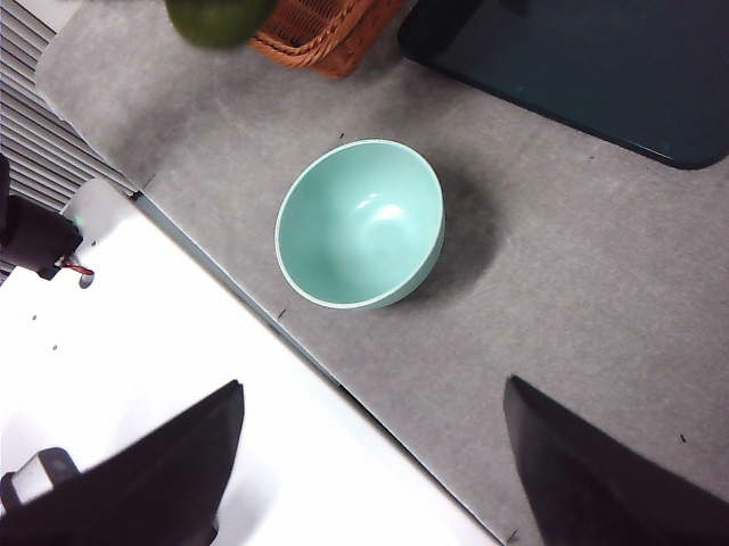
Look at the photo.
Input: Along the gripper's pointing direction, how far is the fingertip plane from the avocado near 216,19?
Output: approximately 0.148 m
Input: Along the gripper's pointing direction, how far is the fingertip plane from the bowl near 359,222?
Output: approximately 0.274 m
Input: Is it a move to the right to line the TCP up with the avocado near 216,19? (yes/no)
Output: no
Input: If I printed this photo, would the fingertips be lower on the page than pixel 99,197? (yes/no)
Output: yes
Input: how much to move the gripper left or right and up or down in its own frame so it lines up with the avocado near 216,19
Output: 0.070 m to the left; 0.093 m up
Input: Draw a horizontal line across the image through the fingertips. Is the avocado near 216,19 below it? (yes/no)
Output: no
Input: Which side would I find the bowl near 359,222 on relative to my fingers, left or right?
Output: left
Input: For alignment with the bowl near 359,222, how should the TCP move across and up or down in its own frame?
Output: 0.011 m to the left; 0.034 m down
